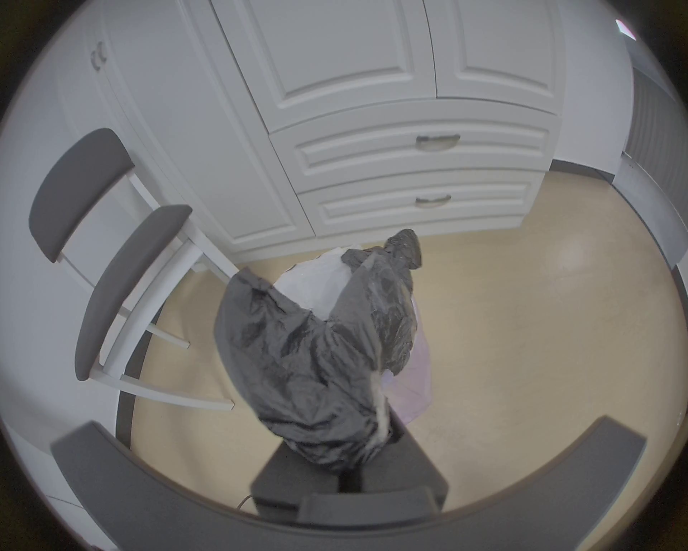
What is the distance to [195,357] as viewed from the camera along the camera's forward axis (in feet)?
1.874

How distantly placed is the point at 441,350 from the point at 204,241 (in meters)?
0.585

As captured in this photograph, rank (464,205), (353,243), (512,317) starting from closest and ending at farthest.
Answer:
(512,317), (464,205), (353,243)

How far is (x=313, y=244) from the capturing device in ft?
2.303

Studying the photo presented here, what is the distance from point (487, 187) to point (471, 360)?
1.629ft

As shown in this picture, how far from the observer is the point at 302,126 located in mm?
354

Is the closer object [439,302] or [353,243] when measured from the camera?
[439,302]

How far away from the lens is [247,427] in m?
0.401

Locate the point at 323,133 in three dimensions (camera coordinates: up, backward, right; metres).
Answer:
(0.332, -0.370, -0.051)

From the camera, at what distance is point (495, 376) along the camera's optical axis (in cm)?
34.3

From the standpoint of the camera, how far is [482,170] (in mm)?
406

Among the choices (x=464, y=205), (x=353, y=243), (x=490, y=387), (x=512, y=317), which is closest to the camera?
(x=490, y=387)

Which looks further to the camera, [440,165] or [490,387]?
[440,165]

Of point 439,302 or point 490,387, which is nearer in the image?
point 490,387

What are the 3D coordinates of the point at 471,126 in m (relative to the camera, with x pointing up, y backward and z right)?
(0.355, -0.314, 0.301)

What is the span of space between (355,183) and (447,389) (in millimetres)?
579

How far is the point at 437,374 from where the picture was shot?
39.4cm

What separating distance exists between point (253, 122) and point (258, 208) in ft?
0.878

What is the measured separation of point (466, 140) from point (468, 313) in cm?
45.5

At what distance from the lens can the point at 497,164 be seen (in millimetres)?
375

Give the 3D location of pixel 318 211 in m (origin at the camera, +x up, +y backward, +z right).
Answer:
(0.203, -0.566, -0.083)

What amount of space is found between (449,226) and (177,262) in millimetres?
765

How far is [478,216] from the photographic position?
21.43 inches
